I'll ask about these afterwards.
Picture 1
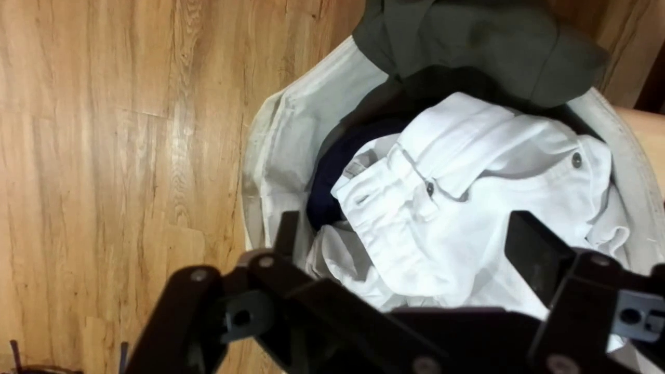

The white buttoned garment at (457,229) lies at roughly 26 centimeters from the camera.
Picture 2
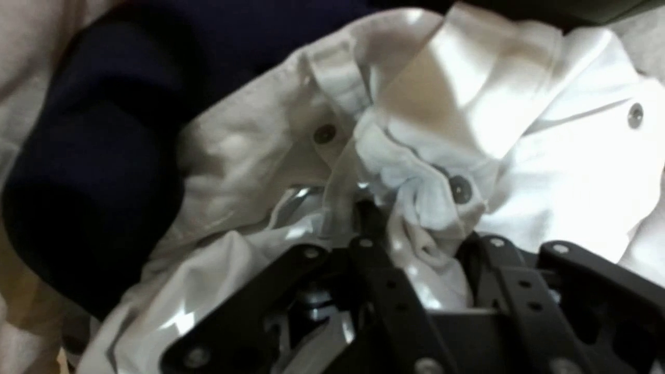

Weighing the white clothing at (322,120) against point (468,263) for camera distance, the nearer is point (468,263).
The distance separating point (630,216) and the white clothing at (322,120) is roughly 14 centimeters.
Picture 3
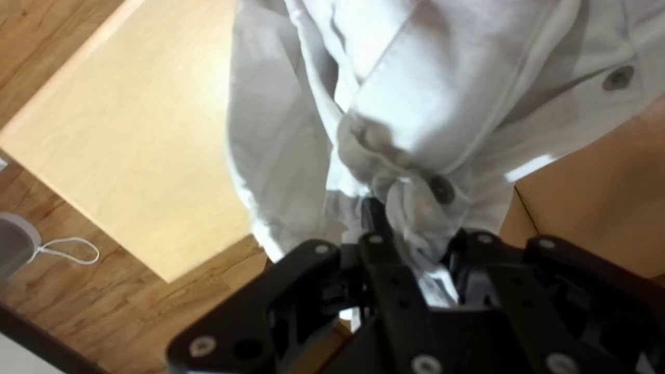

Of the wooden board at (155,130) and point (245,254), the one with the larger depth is point (245,254).
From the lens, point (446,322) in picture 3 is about 9 centimeters away.
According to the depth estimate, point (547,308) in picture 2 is 9 centimeters from the camera.
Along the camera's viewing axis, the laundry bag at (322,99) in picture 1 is 29 centimeters out.
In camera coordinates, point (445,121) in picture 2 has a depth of 14 centimeters.
